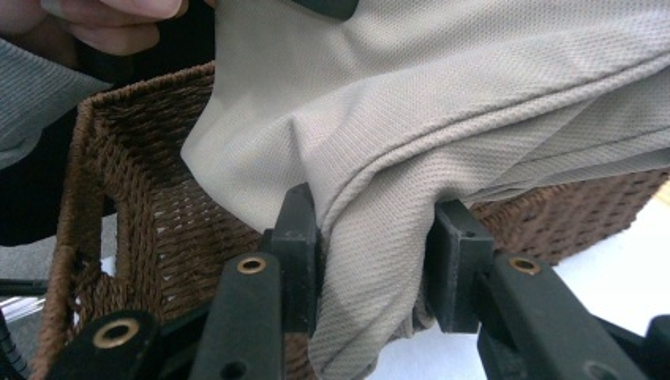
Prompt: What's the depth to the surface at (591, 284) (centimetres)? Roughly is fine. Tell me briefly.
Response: From where the picture was taken, the surface at (591, 284) is about 25cm away.

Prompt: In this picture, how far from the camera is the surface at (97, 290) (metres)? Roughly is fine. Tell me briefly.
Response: The estimated depth of the surface at (97, 290) from the camera is 0.19m.

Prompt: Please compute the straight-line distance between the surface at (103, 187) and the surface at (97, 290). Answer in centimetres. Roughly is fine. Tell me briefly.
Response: The distance of the surface at (103, 187) from the surface at (97, 290) is about 9cm.

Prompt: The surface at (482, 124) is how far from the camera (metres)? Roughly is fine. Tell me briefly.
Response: From where the picture was taken, the surface at (482, 124) is about 0.07m away.

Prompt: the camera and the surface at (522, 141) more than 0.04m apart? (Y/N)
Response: Y.

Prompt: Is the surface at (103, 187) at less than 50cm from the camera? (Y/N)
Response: Y.

